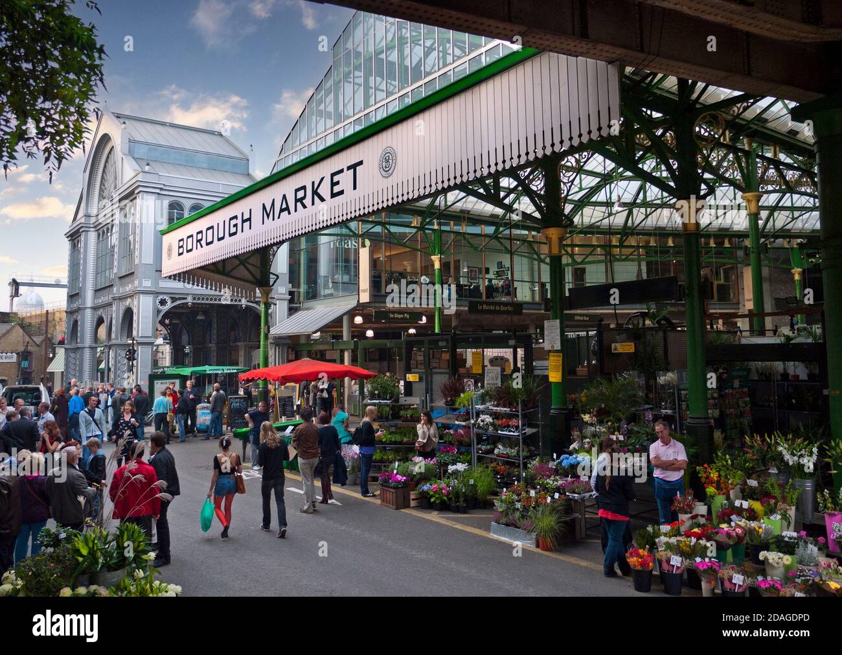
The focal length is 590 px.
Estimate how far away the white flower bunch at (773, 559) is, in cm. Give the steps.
Opposite edges: (759, 555), (792, 562)
Real span ≈ 34.7 cm
Span in the image = sqrt((792 - 759)^2 + (562 - 555)^2) = 34 px
Depth = focal length * real span / span in the image = 590 * 34.7 / 34 = 602.1 cm
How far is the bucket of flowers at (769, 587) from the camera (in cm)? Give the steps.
Opposite edges: (754, 586), (784, 586)
Real span ≈ 28.7 cm
Span in the image = 784 - 754 = 30 px
Depth = focal length * real span / span in the image = 590 * 28.7 / 30 = 564.4 cm
